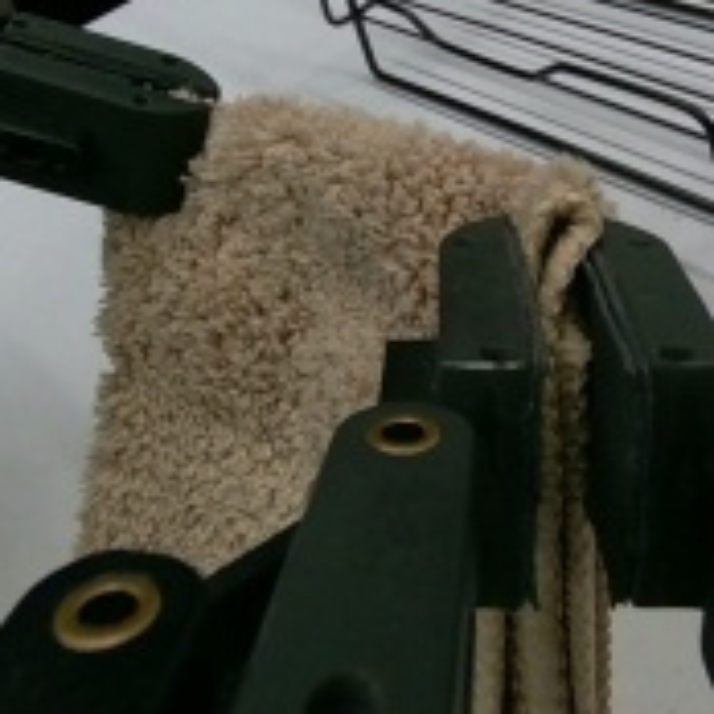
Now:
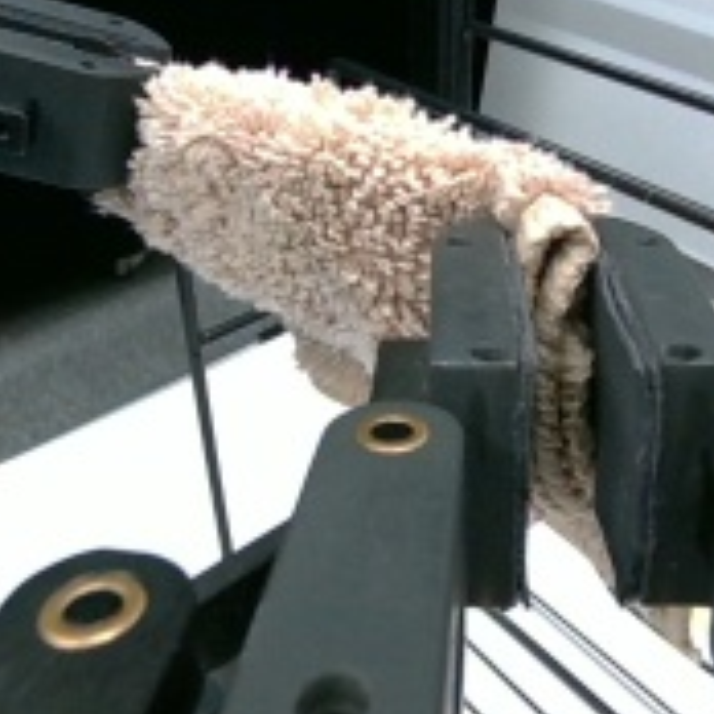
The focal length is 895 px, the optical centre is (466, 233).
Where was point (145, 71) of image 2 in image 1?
moved
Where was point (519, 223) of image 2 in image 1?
moved
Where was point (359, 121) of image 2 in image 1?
moved
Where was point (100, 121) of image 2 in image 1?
moved
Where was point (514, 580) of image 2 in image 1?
on the gripper
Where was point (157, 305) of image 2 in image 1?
hidden
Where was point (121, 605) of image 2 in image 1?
on the gripper
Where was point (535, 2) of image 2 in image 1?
out of view
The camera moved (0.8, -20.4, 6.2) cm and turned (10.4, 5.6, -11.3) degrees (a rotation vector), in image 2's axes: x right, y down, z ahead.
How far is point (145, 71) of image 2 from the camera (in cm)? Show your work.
Same point in image 1: it moved, so can't triangulate
Depth: about 15.7 cm
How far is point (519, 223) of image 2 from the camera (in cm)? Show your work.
Same point in image 1: it moved, so can't triangulate
Depth: about 10.5 cm
